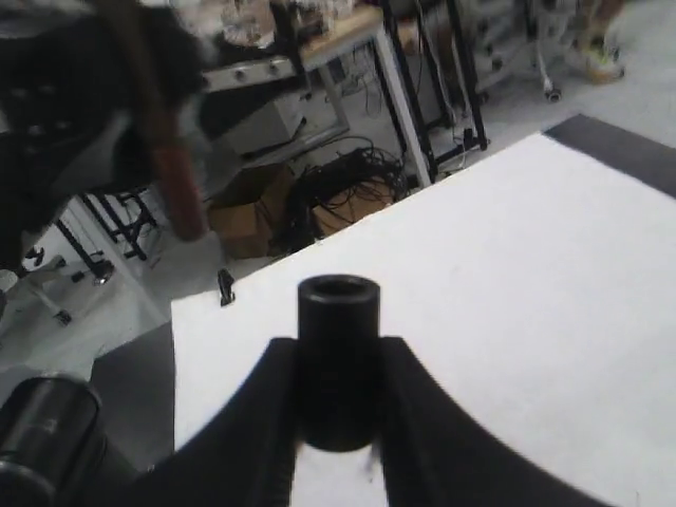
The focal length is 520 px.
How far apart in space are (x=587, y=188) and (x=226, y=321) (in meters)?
0.500

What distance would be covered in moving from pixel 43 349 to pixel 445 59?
2092 millimetres

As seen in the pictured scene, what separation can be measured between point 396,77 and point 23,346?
6.262 ft

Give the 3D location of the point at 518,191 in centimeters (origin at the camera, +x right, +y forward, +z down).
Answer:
(24.2, 70.4, -5.0)

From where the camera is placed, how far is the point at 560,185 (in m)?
0.681

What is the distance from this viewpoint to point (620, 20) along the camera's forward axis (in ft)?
8.526

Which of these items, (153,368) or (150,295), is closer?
(153,368)

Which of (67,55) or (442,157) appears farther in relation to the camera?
(442,157)

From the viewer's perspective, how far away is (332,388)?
0.338ft

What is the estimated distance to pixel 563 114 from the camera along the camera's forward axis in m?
2.233

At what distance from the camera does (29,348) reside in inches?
86.86

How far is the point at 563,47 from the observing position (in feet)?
8.103

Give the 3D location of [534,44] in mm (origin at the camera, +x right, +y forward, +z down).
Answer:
(974, 2600, -915)

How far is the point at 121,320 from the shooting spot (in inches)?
83.20

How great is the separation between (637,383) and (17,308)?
2822 mm

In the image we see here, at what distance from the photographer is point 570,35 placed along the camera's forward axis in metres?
2.508

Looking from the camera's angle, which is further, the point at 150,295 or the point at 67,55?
the point at 150,295
